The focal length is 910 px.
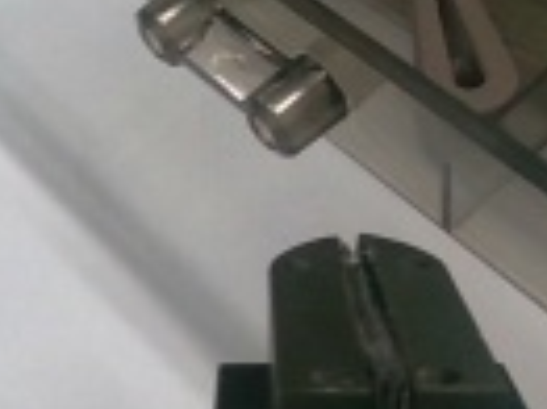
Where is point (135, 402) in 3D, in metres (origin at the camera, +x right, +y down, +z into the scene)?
(-0.030, 0.043, 0.196)

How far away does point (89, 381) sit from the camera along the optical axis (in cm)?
20.0

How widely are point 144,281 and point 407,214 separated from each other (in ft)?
0.21

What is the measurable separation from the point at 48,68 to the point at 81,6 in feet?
0.08

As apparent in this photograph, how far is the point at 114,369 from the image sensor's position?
20.1 centimetres

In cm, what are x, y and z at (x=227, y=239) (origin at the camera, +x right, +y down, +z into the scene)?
(-1.1, 0.9, 21.5)

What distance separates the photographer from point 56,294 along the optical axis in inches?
8.40

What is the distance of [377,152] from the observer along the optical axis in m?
0.12

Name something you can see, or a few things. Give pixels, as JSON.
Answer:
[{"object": "clear knob", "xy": [235, 73]}]

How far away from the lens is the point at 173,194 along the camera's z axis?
22.5 centimetres

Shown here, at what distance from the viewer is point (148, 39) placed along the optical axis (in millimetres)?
139

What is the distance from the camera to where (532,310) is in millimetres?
195

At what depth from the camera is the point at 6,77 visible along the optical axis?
25.3 cm
